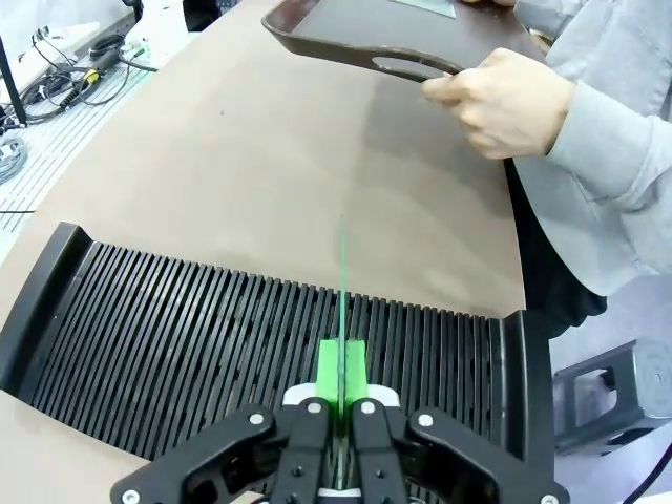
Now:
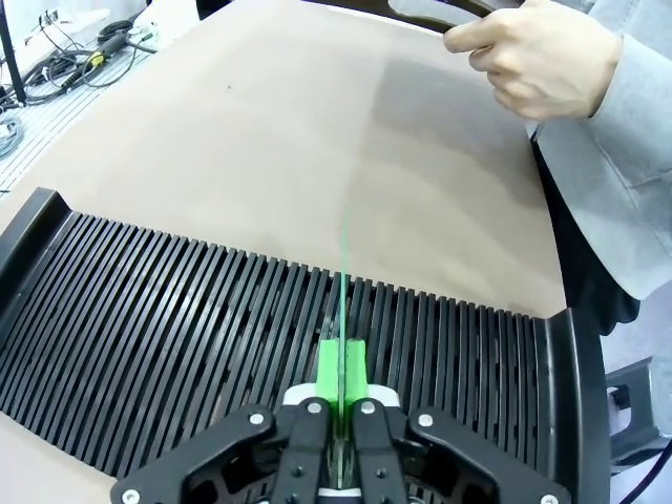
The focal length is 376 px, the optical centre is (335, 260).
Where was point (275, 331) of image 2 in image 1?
[274, 337]
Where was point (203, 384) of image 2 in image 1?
[218, 383]
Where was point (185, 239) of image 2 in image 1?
[195, 264]
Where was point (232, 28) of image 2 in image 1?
[221, 48]
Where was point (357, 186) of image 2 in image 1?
[339, 207]
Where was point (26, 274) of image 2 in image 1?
[60, 299]
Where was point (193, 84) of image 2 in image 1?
[189, 111]
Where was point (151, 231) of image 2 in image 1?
[166, 258]
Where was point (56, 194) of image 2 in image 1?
[78, 228]
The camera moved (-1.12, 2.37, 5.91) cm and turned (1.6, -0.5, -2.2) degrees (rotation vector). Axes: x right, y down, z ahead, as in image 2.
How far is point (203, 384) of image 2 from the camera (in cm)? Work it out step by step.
In image 1: (218, 383)
Lens distortion: too large to triangulate
Depth ≈ 20.7 cm
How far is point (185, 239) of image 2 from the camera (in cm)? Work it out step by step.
In image 1: (195, 264)
Lens distortion: too large to triangulate
Depth ≈ 26.7 cm
